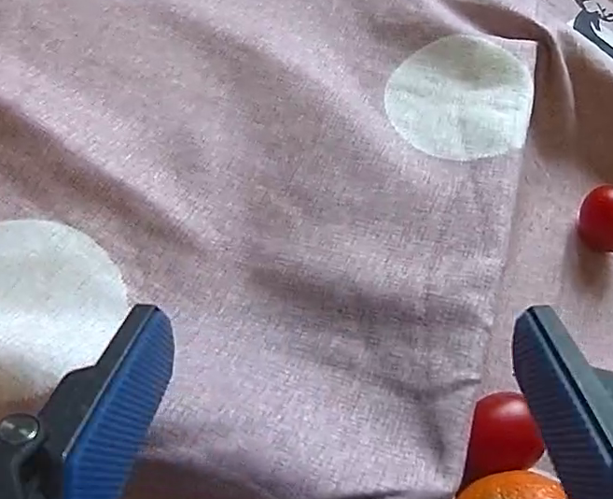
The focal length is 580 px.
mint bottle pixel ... Not found.
